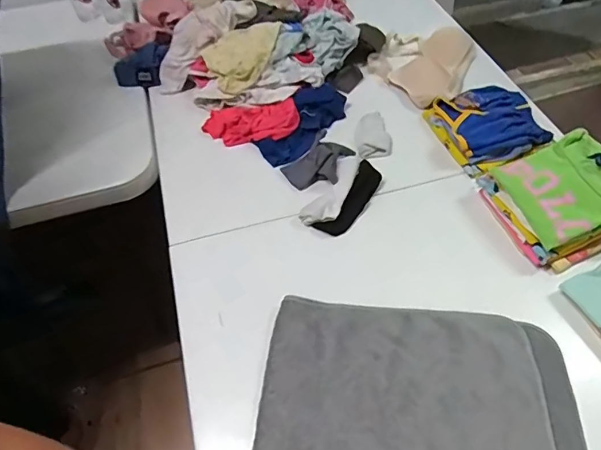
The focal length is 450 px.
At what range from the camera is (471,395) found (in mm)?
553

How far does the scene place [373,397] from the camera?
1.821ft

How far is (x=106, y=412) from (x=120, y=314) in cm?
33.7

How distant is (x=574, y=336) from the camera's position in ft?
1.983

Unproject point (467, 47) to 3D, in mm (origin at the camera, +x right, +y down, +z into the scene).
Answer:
(369, -392, 988)

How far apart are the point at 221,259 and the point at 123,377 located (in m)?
0.812

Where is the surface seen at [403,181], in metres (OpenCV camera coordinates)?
(0.181, -0.077, 0.787)

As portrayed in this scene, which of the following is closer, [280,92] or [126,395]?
[280,92]

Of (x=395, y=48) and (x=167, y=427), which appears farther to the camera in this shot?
(x=167, y=427)

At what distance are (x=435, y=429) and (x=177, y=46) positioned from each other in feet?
2.808

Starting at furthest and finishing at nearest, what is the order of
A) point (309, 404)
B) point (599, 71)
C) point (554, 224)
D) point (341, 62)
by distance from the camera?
point (599, 71) → point (341, 62) → point (554, 224) → point (309, 404)

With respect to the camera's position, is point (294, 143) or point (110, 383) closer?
point (294, 143)

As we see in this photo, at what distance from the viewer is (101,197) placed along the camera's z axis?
81.9 cm

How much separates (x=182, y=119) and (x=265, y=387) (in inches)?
22.63

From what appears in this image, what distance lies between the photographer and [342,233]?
0.734 meters

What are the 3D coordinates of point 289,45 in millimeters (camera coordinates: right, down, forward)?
(-23, -364, 923)

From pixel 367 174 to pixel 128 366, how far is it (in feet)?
3.095

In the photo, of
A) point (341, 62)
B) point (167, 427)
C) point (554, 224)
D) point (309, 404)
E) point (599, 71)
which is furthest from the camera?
point (599, 71)

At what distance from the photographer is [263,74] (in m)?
0.897

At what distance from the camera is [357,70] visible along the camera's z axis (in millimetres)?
982

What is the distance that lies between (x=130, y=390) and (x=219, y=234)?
814mm

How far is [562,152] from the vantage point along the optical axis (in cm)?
71.6

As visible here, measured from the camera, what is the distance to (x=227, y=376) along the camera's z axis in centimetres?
62.8
